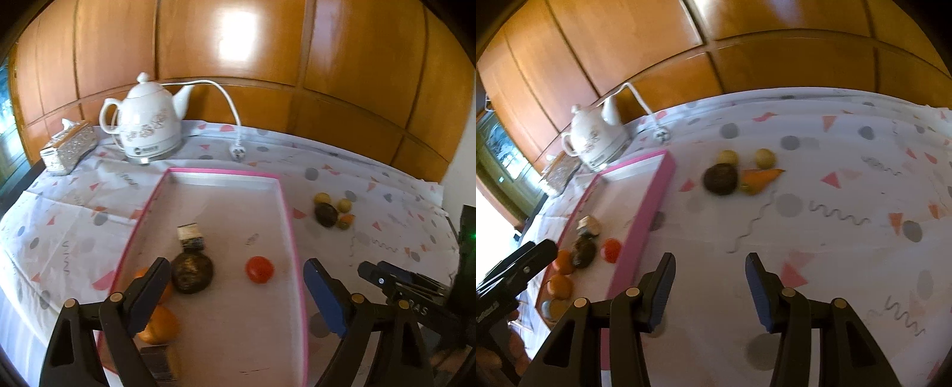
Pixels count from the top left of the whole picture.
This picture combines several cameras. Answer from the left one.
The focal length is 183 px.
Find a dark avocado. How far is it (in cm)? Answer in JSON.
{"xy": [192, 275], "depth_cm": 16.7}
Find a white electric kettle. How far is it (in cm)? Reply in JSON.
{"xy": [148, 125], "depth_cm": 30.9}
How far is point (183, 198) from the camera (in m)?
0.279
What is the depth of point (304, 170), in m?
0.348
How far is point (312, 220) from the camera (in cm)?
27.1
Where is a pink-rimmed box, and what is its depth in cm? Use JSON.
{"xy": [283, 207], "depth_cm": 24.4}
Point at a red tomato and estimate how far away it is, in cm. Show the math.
Location: (260, 269)
Edge pixels: (249, 279), (269, 259)
Size in pixels = sqrt((269 - 249)^2 + (279 - 259)^2) = 28 px
Physical size: about 3.0 cm
Distance = focal length * physical size / size in pixels = 183 * 3.0 / 28 = 19.6 cm
